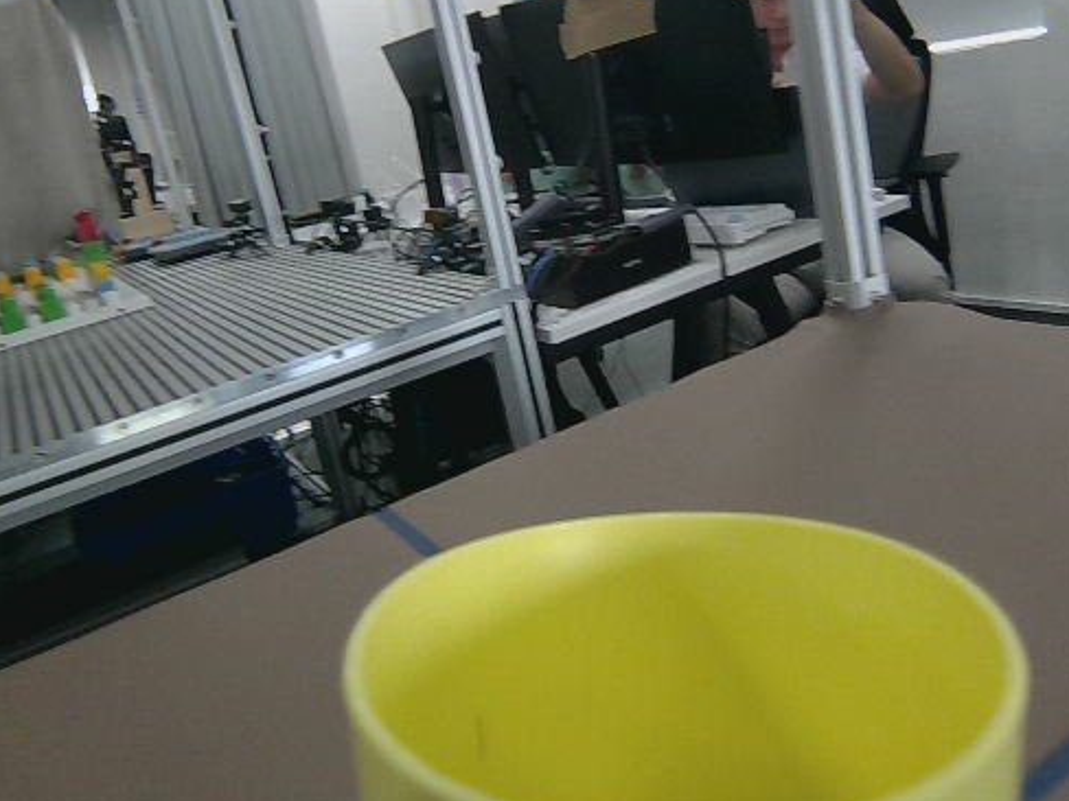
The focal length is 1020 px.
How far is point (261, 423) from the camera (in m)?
1.11
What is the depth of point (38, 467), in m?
1.02
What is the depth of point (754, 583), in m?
0.15
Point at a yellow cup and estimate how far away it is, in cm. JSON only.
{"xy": [695, 662], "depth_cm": 16.1}
